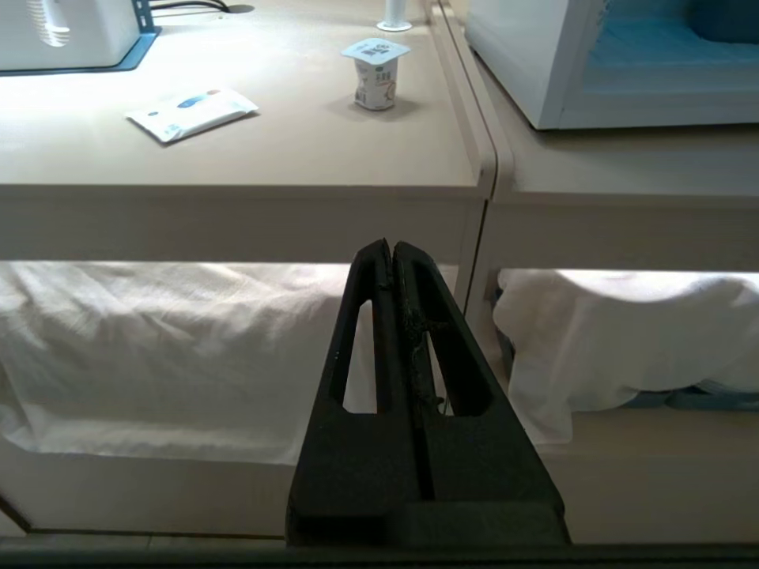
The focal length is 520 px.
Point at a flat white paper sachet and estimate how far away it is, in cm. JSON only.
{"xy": [193, 112], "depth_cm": 58.8}
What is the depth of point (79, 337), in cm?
82.3
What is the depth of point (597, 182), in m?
0.484
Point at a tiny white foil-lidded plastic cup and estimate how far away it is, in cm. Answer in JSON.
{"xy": [375, 73], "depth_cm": 56.9}
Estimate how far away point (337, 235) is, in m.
0.524
